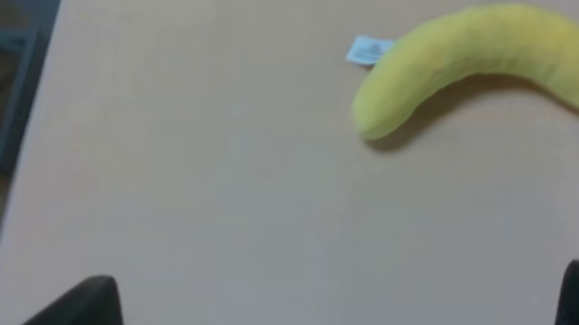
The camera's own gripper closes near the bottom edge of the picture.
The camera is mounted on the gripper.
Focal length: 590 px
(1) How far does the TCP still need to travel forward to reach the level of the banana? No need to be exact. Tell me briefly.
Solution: Estimated 274 mm.
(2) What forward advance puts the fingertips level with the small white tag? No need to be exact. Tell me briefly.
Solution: Around 323 mm forward.
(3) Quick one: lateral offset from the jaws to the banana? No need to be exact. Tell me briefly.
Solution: Estimate: 106 mm right.
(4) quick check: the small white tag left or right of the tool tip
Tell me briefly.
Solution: Right, judging by the image.
